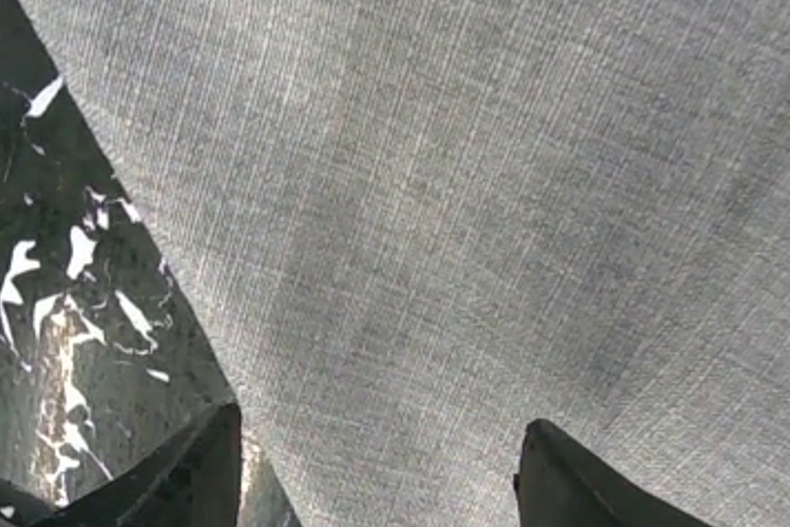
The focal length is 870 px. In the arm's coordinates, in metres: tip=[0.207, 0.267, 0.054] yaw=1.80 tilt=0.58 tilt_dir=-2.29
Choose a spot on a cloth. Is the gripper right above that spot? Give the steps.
Cloth: pixel (633, 114)
Spot straight below the gripper: (420, 370)
Offset right in the image ≈ 0.036 m
Offset up in the image ≈ 0.051 m
Image right, in the arm's axes = (cos(yaw), sin(yaw)) = (cos(1.80), sin(1.80)) = (-0.227, 0.974)
Image up, in the arm's axes = (-sin(yaw), cos(yaw)) = (-0.974, -0.227)
Move = offset right × image right + offset up × image up = 0.036 × (-0.227, 0.974) + 0.051 × (-0.974, -0.227) = (-0.058, 0.023) m
Goal = tip + move = (0.207, 0.267) + (-0.058, 0.023) = (0.149, 0.290) m
Length of the move = √((-0.058)² + 0.023²) = 0.062 m
Lined up (within 0.02 m)? 0.062 ≥ 0.02, so no
